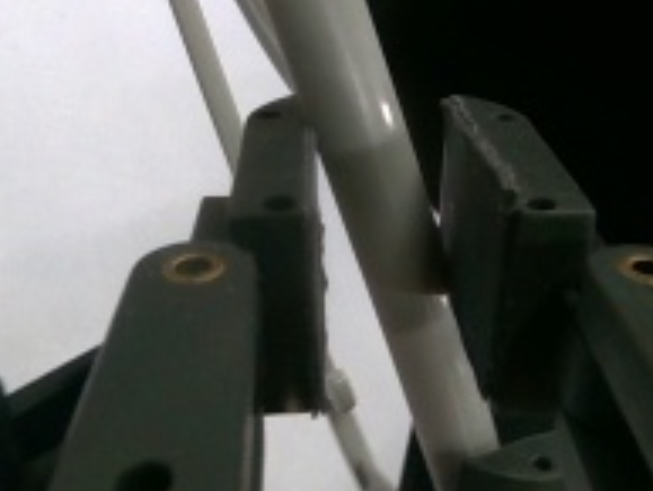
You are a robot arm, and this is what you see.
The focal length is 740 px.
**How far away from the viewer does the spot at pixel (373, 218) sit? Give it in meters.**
Approx. 0.10m.

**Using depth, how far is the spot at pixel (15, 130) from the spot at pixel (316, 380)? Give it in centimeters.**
Approx. 25cm.

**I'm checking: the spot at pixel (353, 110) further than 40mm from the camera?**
Yes.

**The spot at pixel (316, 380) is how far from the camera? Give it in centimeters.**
Approx. 9cm.

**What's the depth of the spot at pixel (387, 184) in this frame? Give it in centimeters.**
Approx. 10cm.

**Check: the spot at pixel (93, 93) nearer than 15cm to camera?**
No.

